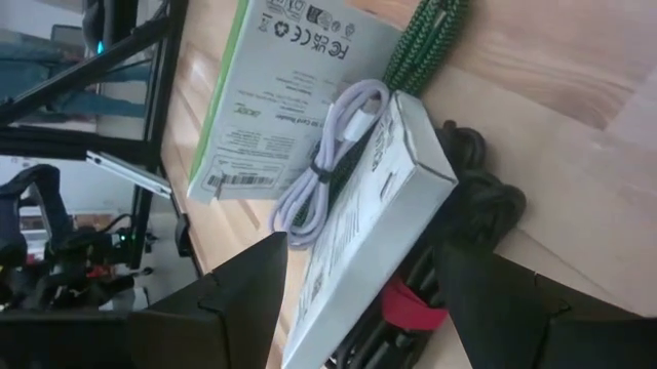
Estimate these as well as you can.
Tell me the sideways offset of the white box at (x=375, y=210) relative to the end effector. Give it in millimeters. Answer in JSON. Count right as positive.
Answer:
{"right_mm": 4}
